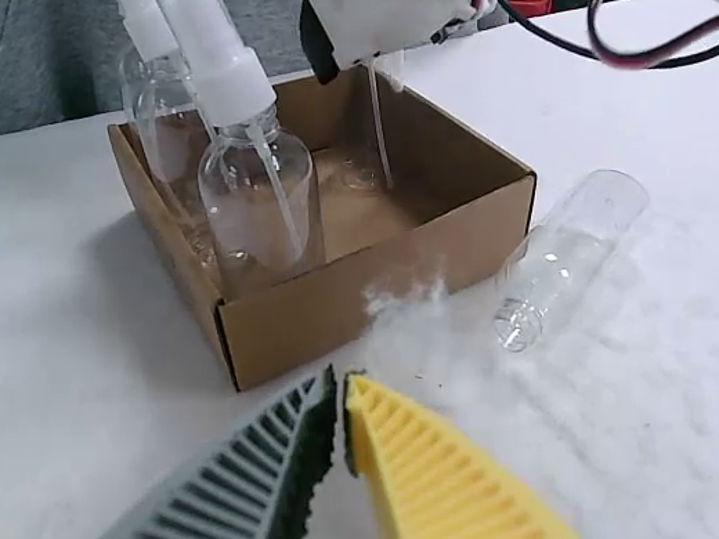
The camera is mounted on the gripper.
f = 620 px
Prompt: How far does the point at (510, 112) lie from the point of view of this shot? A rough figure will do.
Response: Approximately 42 centimetres.

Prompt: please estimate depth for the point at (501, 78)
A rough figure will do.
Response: Approximately 46 centimetres.

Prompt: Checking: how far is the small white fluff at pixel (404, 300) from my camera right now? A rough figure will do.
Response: Approximately 28 centimetres.

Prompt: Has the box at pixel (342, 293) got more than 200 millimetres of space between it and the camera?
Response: Yep.

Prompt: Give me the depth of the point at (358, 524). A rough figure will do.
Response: Approximately 22 centimetres.

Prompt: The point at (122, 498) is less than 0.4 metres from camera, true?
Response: Yep.

